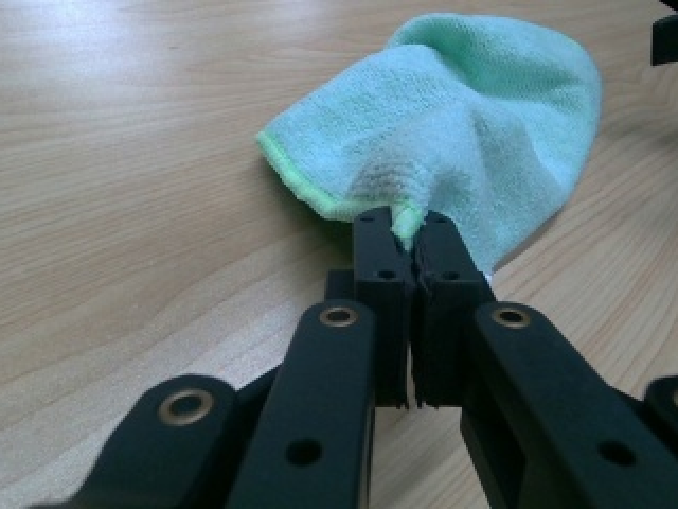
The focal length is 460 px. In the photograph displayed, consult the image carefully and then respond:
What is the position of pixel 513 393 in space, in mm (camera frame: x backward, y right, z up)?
(-60, 23, -18)

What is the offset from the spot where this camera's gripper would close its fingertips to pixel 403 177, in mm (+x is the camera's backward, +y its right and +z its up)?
(-20, 6, 17)

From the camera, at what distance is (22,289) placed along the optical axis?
14.5cm

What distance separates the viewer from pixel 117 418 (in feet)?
0.422

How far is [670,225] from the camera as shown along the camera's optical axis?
0.227m

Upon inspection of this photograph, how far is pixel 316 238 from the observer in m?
0.178

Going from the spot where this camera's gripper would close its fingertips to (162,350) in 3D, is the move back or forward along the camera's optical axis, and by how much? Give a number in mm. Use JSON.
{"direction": "forward", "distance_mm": 35}

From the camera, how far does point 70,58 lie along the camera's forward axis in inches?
8.26

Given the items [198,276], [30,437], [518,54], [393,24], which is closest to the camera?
[30,437]

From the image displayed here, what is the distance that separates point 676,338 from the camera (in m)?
0.183

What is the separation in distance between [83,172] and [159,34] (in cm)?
9.8

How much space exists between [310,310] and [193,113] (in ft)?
0.512

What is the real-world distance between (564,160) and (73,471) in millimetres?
226

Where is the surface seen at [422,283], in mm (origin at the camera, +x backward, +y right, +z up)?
(-88, 16, -6)

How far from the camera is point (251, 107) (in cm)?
21.4

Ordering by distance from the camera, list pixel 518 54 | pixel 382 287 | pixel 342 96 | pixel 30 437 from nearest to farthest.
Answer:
pixel 382 287 < pixel 30 437 < pixel 342 96 < pixel 518 54

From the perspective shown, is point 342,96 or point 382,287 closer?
point 382,287

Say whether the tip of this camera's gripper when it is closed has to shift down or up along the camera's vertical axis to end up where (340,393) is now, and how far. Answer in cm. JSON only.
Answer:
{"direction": "down", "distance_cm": 2.3}

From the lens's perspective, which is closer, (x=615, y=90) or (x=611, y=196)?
(x=611, y=196)

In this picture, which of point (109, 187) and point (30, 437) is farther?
point (109, 187)

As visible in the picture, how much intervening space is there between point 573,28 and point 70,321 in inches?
15.24

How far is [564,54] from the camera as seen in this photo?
0.773 feet

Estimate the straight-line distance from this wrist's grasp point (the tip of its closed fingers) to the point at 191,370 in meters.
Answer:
0.075

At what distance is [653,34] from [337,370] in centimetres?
28.5

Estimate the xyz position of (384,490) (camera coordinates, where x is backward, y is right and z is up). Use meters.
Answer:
(-0.130, 0.013, -0.067)

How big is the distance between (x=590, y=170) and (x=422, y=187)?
0.163 m

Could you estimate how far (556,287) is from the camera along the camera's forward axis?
18.7 centimetres
